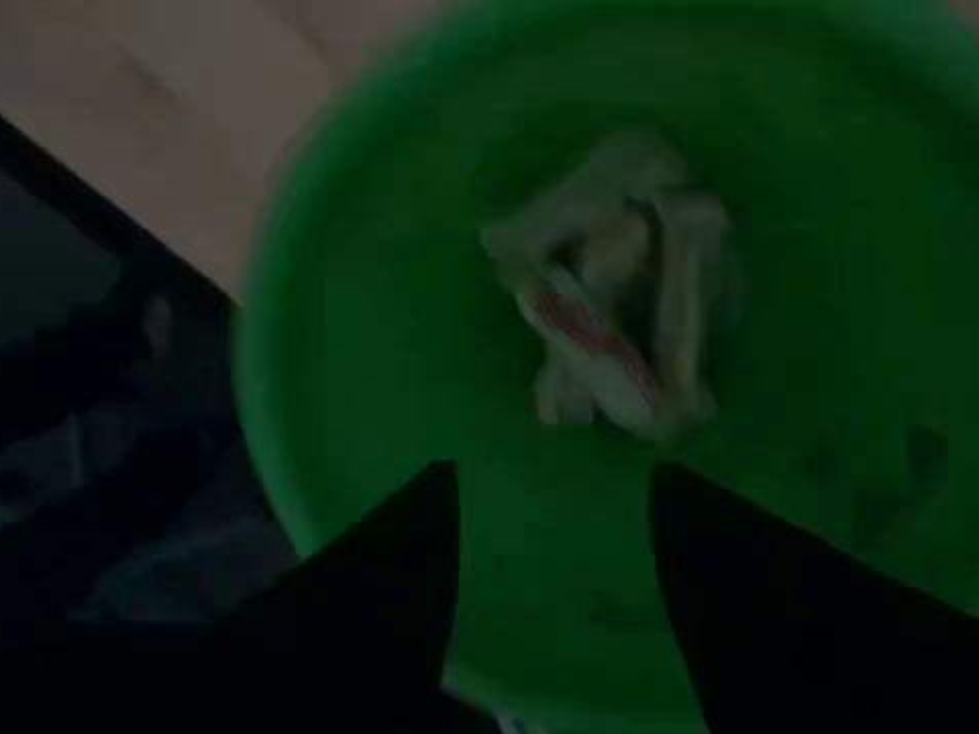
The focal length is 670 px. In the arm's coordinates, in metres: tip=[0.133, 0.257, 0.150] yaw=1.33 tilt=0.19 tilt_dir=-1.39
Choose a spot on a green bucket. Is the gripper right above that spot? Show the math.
Green bucket: at (924, 186)
Where the gripper would land: (593, 280)
Offset right in the image ~ 0.064 m
Offset up in the image ~ 0.041 m
Image right, in the arm's axes = (cos(yaw), sin(yaw)) = (cos(1.33), sin(1.33)) = (0.238, 0.971)
Image up, in the arm's axes = (-sin(yaw), cos(yaw)) = (-0.971, 0.238)
Move = offset right * image right + offset up * image up = 0.064 * (0.238, 0.971) + 0.041 * (-0.971, 0.238) = (-0.025, 0.072) m
Goal = tip + move = (0.133, 0.257) + (-0.025, 0.072) = (0.108, 0.329) m
Length of the move = sqrt((-0.025)**2 + 0.072**2) = 0.076 m
Lined up (within 0.02 m)? 0.076 >= 0.02, so no
